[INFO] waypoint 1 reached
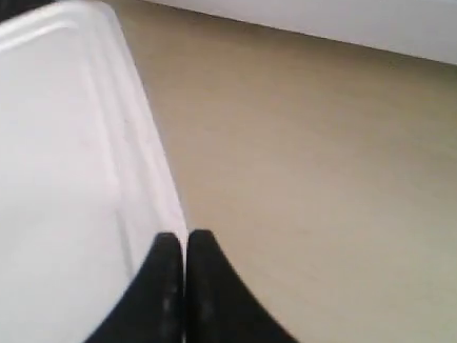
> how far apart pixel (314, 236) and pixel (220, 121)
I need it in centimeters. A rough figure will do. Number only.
7
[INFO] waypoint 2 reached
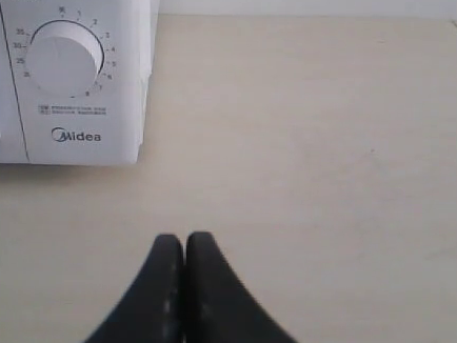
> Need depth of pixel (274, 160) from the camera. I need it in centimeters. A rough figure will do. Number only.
44
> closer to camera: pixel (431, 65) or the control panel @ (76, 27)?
control panel @ (76, 27)
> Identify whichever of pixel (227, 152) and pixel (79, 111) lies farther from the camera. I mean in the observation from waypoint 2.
pixel (227, 152)
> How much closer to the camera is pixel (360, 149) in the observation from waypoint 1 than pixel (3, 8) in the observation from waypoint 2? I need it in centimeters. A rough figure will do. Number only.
9
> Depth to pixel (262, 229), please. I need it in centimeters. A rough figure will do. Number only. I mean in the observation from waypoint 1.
20
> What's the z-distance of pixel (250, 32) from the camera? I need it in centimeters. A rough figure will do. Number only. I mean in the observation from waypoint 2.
63
